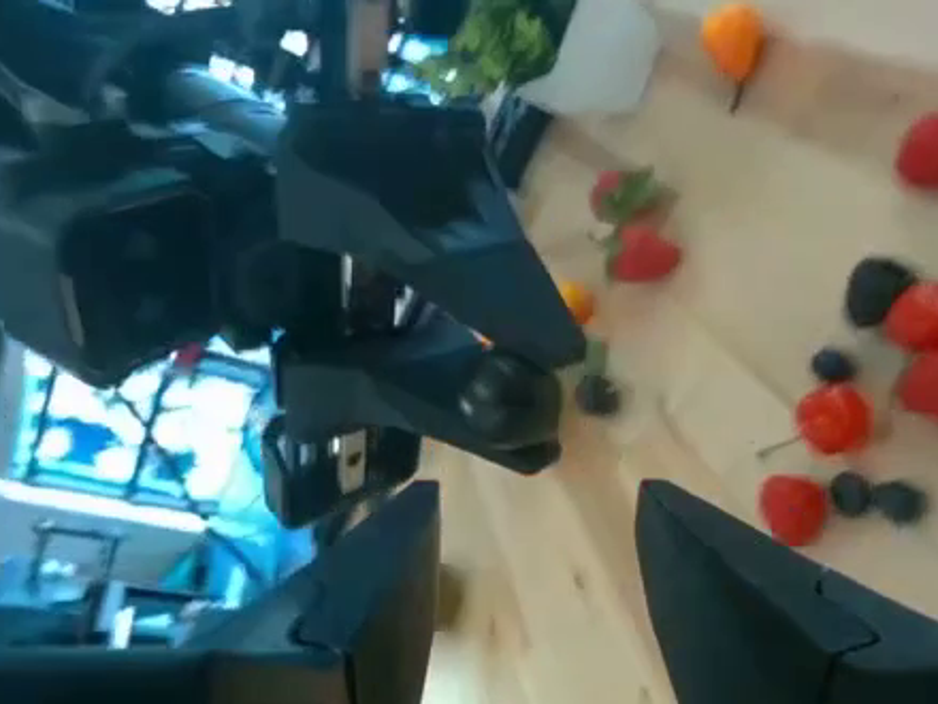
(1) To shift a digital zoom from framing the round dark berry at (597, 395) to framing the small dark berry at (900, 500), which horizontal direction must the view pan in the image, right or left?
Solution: Right.
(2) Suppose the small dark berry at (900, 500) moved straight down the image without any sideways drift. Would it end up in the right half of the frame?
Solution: Yes.
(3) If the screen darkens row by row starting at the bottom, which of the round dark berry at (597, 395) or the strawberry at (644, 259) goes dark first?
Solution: The round dark berry.
